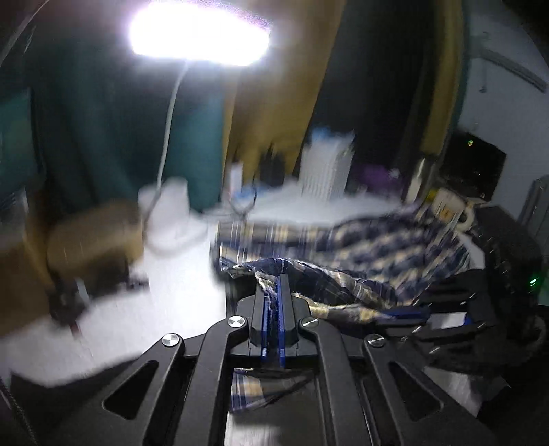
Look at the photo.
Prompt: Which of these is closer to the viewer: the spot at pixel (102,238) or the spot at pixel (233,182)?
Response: the spot at pixel (102,238)

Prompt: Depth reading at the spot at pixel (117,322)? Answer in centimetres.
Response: 17.4 centimeters

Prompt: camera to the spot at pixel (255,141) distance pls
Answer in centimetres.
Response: 43.3 centimeters

